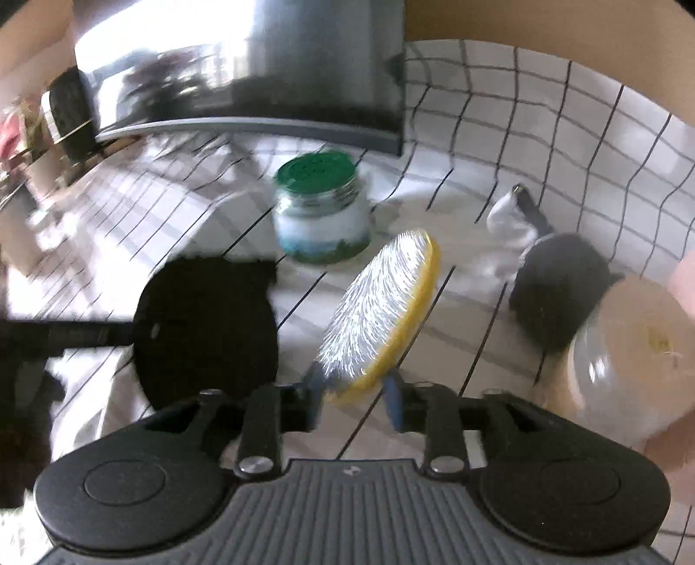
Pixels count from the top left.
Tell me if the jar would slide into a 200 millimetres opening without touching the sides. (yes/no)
Yes.

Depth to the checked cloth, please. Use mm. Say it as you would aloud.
Two hundred twenty-five millimetres.

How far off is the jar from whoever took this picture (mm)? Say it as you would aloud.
Two hundred thirty-four millimetres.

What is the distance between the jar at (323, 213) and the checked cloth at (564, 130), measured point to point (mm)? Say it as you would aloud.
Two hundred thirty-six millimetres.

